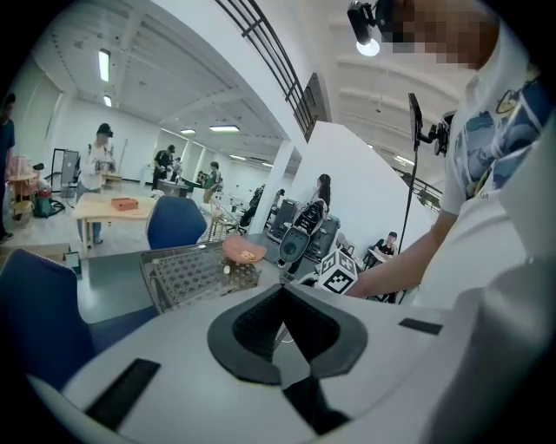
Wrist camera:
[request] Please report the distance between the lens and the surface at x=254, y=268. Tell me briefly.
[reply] From where the picture was taken, the surface at x=254, y=268 is about 69.7cm away.
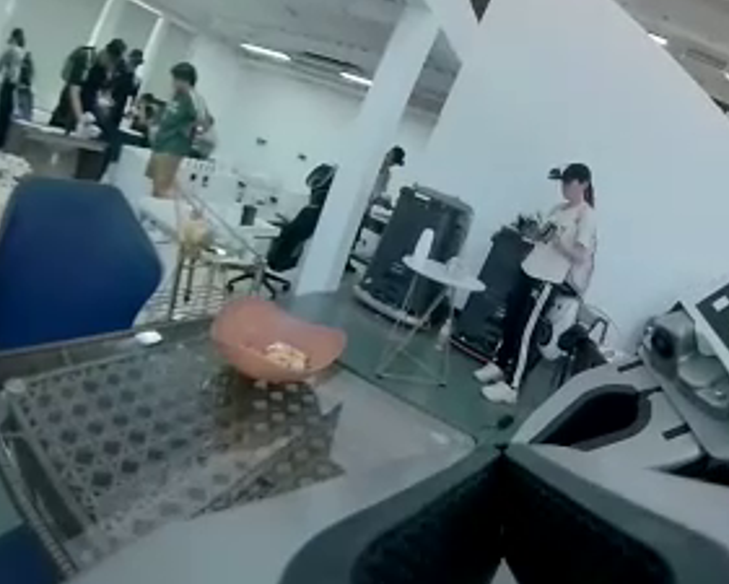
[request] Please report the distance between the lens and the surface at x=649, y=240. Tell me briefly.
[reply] From where the picture was taken, the surface at x=649, y=240 is about 262.5cm away.
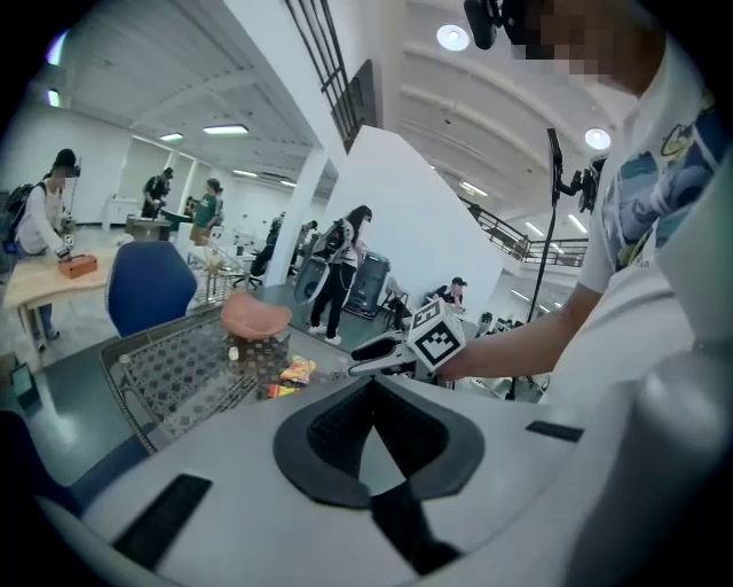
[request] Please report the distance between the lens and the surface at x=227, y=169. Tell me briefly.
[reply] From where the picture was taken, the surface at x=227, y=169 is about 410.0cm away.
